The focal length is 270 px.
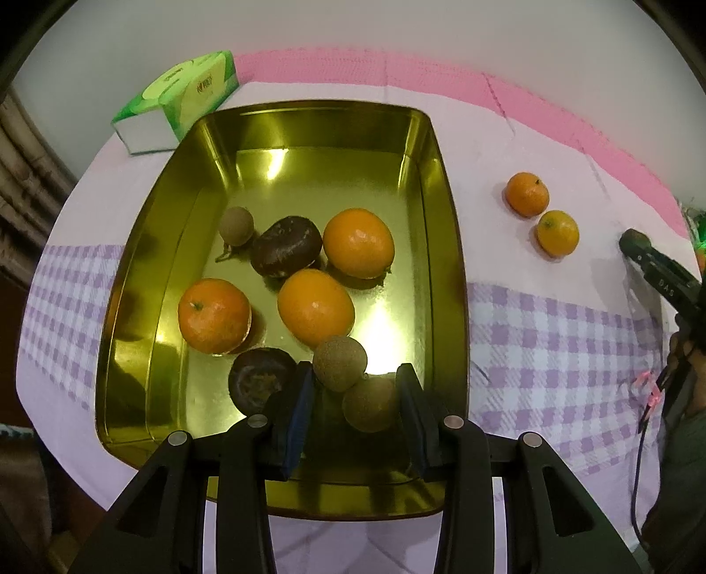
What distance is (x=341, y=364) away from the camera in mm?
108

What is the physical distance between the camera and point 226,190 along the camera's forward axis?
0.180 meters

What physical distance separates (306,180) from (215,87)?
0.626 feet

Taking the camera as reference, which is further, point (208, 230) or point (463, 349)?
point (208, 230)

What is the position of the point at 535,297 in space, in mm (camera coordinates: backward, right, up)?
(-161, 128, 1)

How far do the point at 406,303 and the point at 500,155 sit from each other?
191 mm

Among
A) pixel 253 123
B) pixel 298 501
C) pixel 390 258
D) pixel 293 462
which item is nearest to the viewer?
pixel 293 462

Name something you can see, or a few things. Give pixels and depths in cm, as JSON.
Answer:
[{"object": "gold tin", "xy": [446, 247], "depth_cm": 13.1}]

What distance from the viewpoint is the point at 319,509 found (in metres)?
0.085

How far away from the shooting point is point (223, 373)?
138 millimetres

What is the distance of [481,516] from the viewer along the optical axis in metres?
0.040

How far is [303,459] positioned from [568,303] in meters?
0.212

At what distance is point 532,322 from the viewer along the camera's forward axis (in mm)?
154

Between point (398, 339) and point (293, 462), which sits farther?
point (398, 339)

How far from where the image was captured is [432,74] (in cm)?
26.4

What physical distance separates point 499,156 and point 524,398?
21.6 cm

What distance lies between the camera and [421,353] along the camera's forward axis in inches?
5.79

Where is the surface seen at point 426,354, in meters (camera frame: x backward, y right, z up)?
(-0.147, 0.041, -0.031)
